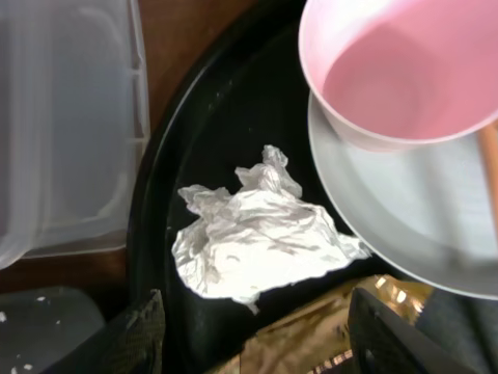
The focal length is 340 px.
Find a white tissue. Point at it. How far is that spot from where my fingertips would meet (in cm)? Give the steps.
Where the fingertips would meet: at (256, 307), depth ≈ 9.5 cm
White tissue: at (261, 243), depth ≈ 15.8 cm
Ahead = object depth - fingertip depth = 15.8 - 9.5 = 6.3 cm
Right of the fingertips ≈ 0.2 cm
Down from the fingertips ≈ -0.8 cm
Distance = sqrt(ahead^2 + right^2 + down^2) = sqrt(6.3^2 + 0.2^2 + (-0.8)^2) = 6.4 cm
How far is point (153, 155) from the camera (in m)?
0.20
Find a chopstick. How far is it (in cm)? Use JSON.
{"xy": [490, 144], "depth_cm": 15.5}
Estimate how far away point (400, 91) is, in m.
0.19
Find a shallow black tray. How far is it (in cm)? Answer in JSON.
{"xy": [239, 104], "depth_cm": 21.5}
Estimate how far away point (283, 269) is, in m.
0.16
